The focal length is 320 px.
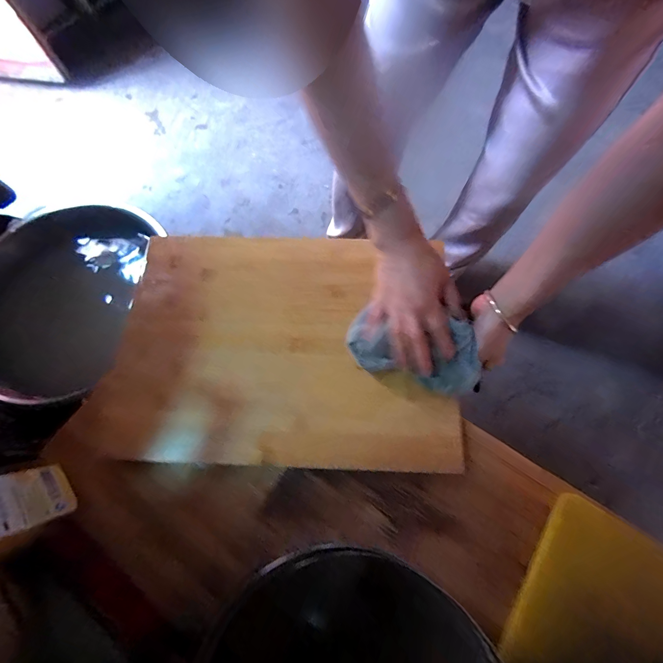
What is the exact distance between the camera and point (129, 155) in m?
1.494

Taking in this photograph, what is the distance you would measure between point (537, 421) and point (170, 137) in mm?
1749

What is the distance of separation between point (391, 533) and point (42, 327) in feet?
2.677

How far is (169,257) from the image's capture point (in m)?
0.494

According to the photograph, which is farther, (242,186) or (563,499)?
(242,186)

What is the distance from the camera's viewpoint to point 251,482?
399 mm

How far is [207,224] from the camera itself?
1192 millimetres

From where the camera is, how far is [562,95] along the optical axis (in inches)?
16.44

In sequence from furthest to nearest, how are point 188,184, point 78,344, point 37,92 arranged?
point 37,92 → point 188,184 → point 78,344

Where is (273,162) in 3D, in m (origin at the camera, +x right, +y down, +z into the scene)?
(-0.234, -0.689, 1.295)

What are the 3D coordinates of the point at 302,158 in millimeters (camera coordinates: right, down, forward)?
(-116, -686, 1264)

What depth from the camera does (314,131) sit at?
1290 millimetres

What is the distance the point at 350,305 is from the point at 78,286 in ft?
2.281

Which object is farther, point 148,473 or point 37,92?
point 37,92

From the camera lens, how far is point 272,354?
0.429m

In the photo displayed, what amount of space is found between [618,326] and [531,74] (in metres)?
1.032

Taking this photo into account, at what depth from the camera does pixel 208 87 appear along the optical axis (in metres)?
1.503

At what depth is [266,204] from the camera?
121.7 cm

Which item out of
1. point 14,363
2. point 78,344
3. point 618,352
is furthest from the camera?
point 618,352

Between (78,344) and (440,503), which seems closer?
(440,503)

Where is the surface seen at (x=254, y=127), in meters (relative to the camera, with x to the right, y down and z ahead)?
(-0.331, -0.876, 1.366)

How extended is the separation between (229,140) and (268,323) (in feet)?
4.147

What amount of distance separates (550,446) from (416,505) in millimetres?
705
